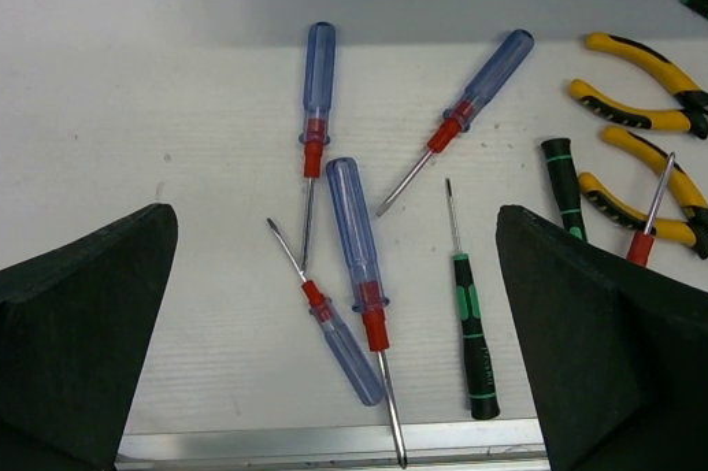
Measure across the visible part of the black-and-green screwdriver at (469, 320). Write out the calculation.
Actual span ≈ 14.7 cm
Endpoints: (446, 178), (486, 419)
Span in pixels = sqrt((486 - 446)^2 + (419 - 178)^2) = 244 px
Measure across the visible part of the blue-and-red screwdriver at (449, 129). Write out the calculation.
Actual span ≈ 15.6 cm
Endpoints: (379, 215), (528, 33)
Span in pixels = sqrt((528 - 379)^2 + (215 - 33)^2) = 235 px
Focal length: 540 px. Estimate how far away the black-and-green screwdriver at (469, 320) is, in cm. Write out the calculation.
Depth = focal length * actual span / span in pixels = 540 * 14.7 / 244 = 32.5 cm
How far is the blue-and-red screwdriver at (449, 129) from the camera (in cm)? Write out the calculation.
Depth = focal length * actual span / span in pixels = 540 * 15.6 / 235 = 35.8 cm
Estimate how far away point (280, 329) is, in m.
0.332
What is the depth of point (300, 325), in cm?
33.3
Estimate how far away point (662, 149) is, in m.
0.359
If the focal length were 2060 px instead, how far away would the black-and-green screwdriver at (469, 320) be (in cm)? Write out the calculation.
Depth = focal length * actual span / span in pixels = 2060 * 14.7 / 244 = 124.1 cm
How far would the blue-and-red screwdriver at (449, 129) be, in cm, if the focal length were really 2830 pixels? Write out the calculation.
Depth = focal length * actual span / span in pixels = 2830 * 15.6 / 235 = 187.9 cm
